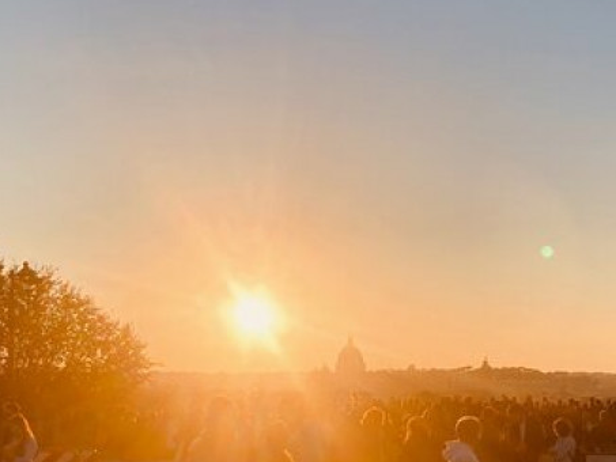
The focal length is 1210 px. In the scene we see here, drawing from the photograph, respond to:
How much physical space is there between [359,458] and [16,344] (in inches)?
1149

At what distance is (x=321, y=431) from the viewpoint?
18.1 m

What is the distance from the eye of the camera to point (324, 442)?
59.4 feet

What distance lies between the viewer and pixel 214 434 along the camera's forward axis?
9.82 m

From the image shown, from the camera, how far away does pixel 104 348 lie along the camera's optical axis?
45.4m

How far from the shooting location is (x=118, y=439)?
39.5 m

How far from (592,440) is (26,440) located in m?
27.9

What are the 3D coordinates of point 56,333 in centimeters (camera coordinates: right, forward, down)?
(-928, 4528, 380)

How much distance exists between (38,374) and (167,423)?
511 cm

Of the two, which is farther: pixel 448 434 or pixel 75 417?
pixel 75 417

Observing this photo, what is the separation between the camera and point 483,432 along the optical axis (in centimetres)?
1924

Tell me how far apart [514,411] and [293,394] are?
19.5 feet

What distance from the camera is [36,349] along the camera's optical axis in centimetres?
4557

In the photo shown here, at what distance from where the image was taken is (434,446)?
18586 millimetres

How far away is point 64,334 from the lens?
45.1 m

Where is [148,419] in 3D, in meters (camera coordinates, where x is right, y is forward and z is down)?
(-5.36, 41.29, 6.37)

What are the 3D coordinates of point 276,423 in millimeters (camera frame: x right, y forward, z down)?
(-312, 12246, 1940)

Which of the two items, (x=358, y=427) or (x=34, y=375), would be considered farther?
(x=34, y=375)

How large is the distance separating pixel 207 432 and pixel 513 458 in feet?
37.5

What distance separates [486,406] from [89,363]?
85.9ft
